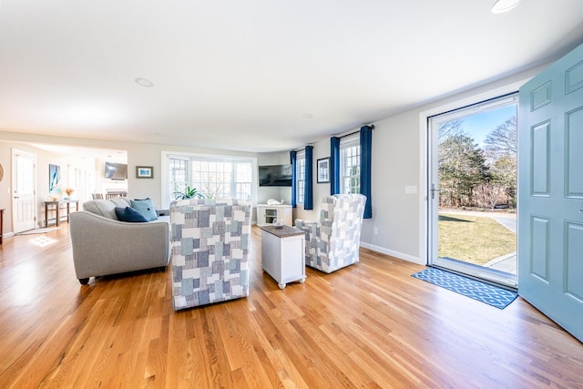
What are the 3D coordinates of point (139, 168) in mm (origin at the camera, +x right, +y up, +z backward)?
(-3782, 636, -5355)

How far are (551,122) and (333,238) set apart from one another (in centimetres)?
222

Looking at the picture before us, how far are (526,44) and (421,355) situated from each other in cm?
258

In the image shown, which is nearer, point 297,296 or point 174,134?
point 297,296

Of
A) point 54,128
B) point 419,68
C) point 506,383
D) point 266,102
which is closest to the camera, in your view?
point 506,383

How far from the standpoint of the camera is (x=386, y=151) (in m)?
3.59

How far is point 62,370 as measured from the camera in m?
1.29

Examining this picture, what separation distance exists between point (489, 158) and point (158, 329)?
4.17 m

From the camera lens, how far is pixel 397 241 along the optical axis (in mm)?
3436

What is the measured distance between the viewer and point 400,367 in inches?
51.4

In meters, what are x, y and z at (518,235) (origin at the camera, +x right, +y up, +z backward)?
(2.34, -0.42, -2.21)

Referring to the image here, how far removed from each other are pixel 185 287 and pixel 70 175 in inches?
356

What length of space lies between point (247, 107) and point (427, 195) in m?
2.90

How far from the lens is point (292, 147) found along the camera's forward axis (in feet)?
19.6

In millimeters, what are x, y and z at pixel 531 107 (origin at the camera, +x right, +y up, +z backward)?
(2211, 797, -1979)

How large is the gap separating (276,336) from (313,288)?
0.88m

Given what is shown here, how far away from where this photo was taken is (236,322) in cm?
177

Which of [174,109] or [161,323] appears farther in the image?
[174,109]

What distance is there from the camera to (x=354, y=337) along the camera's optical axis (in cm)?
158

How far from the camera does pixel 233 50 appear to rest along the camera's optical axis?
1844mm

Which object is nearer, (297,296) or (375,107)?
(297,296)

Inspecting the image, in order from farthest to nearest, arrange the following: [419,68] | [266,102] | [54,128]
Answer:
[54,128]
[266,102]
[419,68]

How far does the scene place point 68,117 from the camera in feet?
11.5
